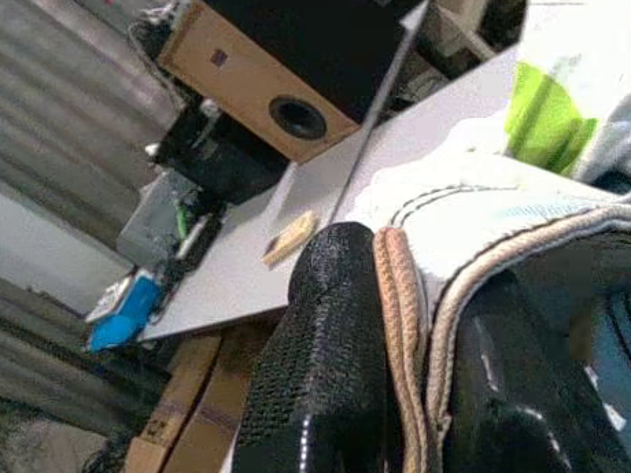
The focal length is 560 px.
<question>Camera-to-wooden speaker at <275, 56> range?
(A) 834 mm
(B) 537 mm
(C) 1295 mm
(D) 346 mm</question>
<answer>(A) 834 mm</answer>
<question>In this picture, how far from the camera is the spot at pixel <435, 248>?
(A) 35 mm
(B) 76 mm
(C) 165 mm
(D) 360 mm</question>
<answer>(B) 76 mm</answer>
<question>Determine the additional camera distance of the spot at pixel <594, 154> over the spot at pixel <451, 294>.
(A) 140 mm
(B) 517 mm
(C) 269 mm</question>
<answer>(C) 269 mm</answer>
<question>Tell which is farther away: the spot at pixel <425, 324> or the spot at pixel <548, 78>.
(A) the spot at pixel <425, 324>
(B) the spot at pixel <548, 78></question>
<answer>(B) the spot at pixel <548, 78></answer>
